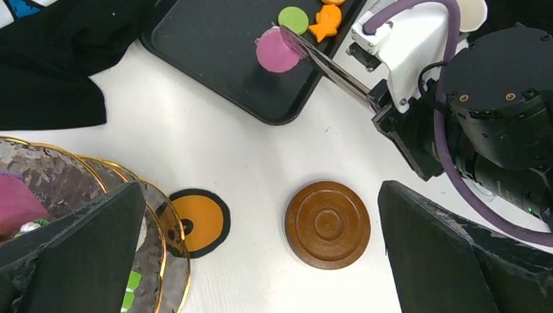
- What's the depth to the surface at <111, 24>?
a. 96.8 centimeters b. 45.3 centimeters
- b.
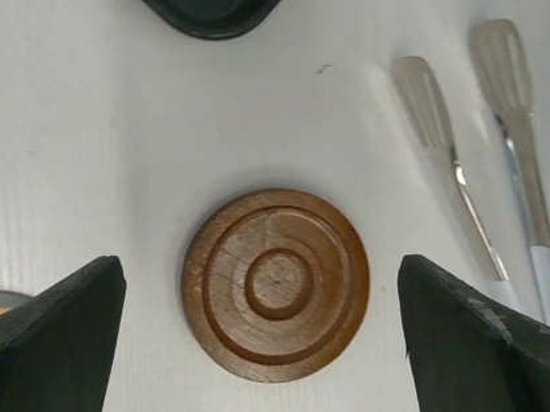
- What's the depth to the surface at <391, 88>?
a. 13.4 centimeters b. 34.6 centimeters c. 21.5 centimeters
- b.
